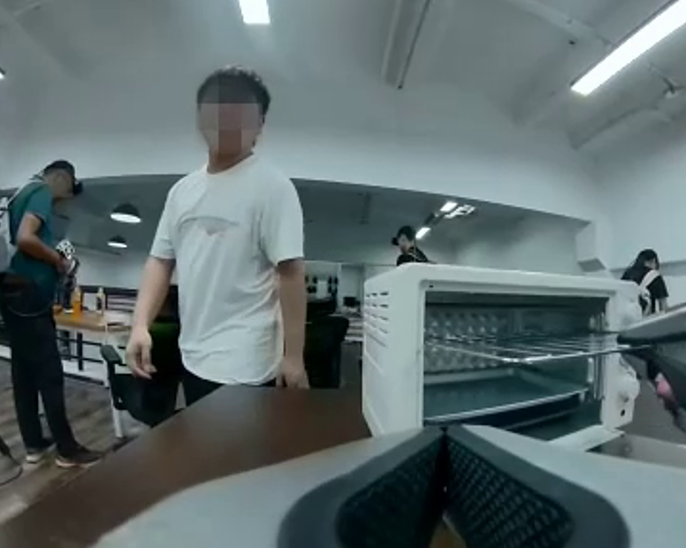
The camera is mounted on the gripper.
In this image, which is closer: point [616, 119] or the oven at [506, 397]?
The oven at [506, 397].
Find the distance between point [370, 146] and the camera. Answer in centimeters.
292.3cm.
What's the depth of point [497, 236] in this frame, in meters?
4.450m.
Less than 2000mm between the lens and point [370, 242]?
No.
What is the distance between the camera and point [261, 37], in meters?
2.646m.
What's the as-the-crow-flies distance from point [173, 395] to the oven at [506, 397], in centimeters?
162.8cm.
